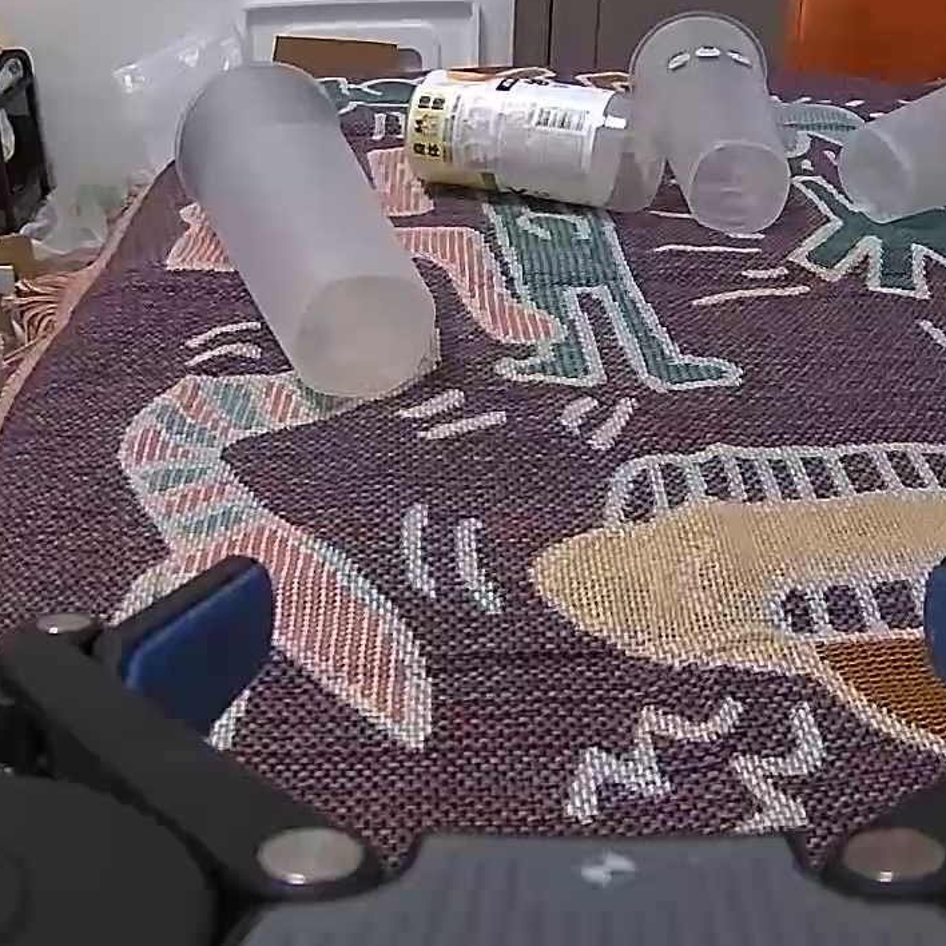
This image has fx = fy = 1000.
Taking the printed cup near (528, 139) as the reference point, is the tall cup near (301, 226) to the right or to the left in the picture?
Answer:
left
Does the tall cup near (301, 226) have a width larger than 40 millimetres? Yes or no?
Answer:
yes
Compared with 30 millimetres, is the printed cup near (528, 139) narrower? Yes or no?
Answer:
no
